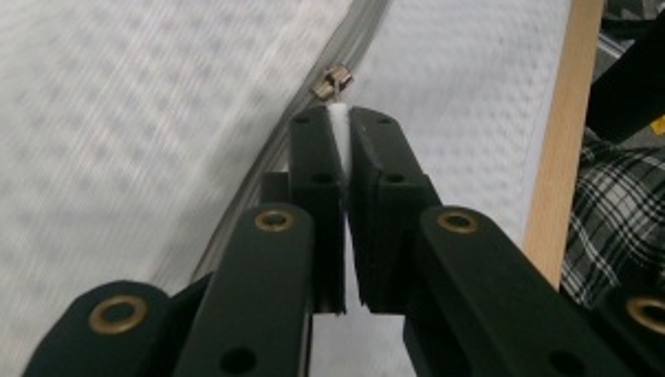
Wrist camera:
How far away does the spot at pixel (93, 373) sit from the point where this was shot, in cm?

5.1cm

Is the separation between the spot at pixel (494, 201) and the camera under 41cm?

Yes

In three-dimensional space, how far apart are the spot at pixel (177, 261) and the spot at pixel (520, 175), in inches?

5.2in

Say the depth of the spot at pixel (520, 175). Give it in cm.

18.9cm

